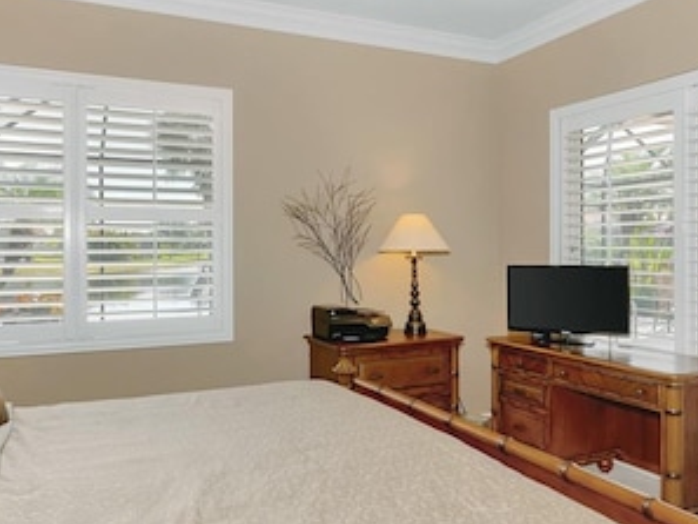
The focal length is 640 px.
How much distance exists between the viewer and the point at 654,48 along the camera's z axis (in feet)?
12.0

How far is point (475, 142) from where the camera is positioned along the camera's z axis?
4728 millimetres

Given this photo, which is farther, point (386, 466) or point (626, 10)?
point (626, 10)

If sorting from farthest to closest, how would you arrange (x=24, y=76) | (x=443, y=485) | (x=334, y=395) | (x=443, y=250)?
1. (x=443, y=250)
2. (x=24, y=76)
3. (x=334, y=395)
4. (x=443, y=485)

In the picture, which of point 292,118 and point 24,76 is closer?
point 24,76

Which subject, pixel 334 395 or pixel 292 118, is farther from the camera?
pixel 292 118

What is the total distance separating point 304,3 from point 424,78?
105 centimetres

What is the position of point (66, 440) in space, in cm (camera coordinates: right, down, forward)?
(-88, 55, 196)

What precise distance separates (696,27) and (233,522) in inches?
133

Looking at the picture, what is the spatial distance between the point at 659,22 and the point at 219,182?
264 cm

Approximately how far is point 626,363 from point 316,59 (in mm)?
2569

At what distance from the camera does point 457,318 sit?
464 cm

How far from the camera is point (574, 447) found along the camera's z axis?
144 inches

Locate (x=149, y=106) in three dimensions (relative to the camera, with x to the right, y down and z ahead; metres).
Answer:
(-1.18, -0.91, 3.68)

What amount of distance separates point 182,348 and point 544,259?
244cm

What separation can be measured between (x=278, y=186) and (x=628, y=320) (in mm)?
2183

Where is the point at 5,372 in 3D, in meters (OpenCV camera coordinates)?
(-1.84, 0.59, 3.35)

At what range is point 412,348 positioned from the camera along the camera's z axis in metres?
3.83

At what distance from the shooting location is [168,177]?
374cm

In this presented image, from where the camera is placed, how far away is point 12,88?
3331 mm

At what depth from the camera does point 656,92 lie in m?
3.65

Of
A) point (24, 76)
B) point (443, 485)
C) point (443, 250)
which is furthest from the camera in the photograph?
point (443, 250)

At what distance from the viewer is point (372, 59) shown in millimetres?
4343
